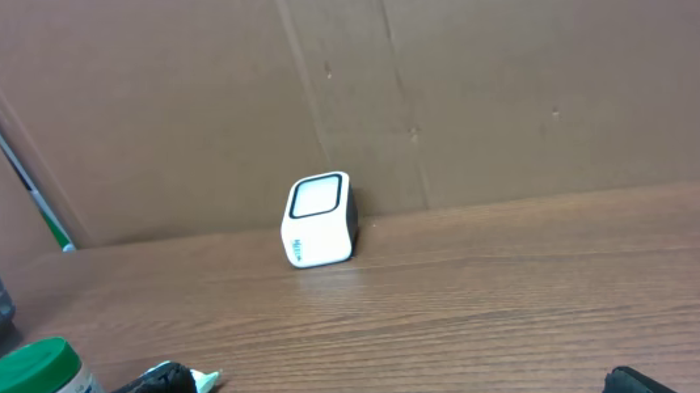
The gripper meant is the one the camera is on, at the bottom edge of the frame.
The along-axis distance from the fingertips to the green-lidded jar at (42, 384) works out to 176 mm.
With respect to the gripper tips, the lateral displacement of the green-lidded jar at (42, 384) is 282 mm to the left.
